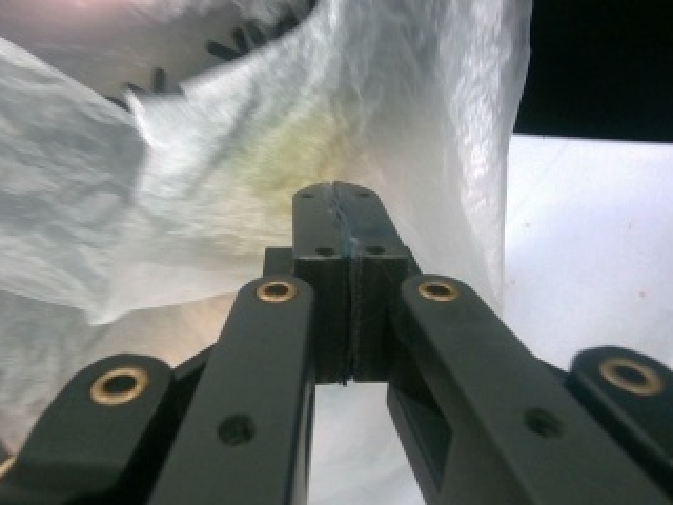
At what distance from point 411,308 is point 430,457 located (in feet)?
0.08

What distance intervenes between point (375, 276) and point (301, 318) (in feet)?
0.07

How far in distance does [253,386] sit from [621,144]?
1.596ft

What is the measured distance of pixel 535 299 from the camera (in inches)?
12.99

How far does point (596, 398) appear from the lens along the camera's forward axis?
63 millimetres

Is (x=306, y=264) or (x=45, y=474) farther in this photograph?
(x=306, y=264)

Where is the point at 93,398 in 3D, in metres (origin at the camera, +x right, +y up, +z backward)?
(-0.032, -0.019, -0.058)

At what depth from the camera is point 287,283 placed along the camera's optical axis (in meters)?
0.08

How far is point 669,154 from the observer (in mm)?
412

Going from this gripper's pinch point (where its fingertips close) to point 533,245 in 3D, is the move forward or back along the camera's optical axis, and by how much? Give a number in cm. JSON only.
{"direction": "forward", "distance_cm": 26.5}

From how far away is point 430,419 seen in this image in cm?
8.3

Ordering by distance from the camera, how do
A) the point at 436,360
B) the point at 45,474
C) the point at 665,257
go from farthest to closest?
the point at 665,257, the point at 436,360, the point at 45,474

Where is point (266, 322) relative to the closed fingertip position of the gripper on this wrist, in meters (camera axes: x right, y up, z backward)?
(-0.009, -0.016, 0.035)

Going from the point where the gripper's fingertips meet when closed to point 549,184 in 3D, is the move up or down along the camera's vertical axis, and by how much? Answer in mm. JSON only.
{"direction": "up", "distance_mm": 58}

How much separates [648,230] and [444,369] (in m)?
0.36

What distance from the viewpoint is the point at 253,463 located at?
4.8cm

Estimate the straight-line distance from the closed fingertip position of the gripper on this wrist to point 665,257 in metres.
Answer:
0.32

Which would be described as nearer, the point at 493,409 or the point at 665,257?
the point at 493,409

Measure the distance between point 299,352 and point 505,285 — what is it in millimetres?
311

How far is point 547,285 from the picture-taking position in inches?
13.31

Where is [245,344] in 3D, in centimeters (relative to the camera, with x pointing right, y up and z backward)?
(-1.4, -1.4, -6.8)

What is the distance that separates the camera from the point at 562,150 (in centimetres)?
46.0

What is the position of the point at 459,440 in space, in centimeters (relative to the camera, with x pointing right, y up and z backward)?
(1.6, -2.5, -6.2)

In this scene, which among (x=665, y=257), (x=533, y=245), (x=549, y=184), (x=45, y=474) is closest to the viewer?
(x=45, y=474)

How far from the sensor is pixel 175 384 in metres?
0.06

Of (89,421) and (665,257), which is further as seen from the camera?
(665,257)

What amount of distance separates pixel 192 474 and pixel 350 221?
7.2 cm
